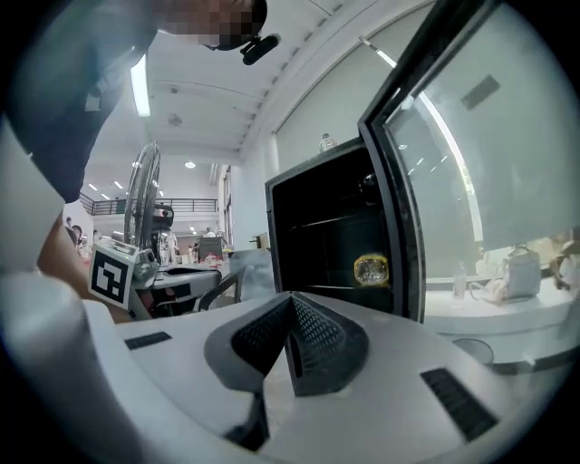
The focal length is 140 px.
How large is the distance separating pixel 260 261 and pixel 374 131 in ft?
4.801

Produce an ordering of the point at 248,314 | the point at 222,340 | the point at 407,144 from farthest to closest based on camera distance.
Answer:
the point at 407,144
the point at 248,314
the point at 222,340

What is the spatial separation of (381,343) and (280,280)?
394 millimetres

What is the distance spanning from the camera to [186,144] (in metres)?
1.761

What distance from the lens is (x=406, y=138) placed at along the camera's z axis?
0.165 meters

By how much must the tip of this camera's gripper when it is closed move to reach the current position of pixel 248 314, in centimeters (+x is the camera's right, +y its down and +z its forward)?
(-2.1, -0.3, -3.2)

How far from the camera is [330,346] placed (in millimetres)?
65

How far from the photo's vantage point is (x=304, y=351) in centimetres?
8.4

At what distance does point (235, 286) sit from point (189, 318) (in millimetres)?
1063

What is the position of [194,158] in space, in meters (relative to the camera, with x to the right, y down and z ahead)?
(-1.734, -1.277, 1.900)

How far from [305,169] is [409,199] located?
0.872 feet

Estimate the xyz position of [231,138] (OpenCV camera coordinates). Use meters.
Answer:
(-1.089, -1.623, 1.986)

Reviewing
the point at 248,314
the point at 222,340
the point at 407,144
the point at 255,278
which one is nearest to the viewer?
the point at 222,340

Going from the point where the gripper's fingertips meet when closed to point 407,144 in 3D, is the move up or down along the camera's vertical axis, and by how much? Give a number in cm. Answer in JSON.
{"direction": "up", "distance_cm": 20.0}

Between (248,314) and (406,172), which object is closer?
(248,314)

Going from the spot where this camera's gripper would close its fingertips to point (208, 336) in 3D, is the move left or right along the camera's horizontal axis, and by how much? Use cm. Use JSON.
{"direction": "left", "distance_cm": 3.5}

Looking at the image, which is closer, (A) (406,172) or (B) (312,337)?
(B) (312,337)

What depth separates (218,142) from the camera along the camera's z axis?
200.7 cm

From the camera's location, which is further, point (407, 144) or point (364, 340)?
point (407, 144)

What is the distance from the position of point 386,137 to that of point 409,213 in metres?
0.146

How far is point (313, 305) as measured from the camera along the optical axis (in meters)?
0.087

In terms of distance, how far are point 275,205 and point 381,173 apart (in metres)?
0.321

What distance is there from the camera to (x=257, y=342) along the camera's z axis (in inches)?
2.66

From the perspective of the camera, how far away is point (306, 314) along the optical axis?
87 millimetres

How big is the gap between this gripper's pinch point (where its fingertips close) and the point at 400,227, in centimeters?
22.1

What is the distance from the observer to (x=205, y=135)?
1.738 metres

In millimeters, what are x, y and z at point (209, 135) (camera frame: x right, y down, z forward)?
(-1394, -1588, 1774)
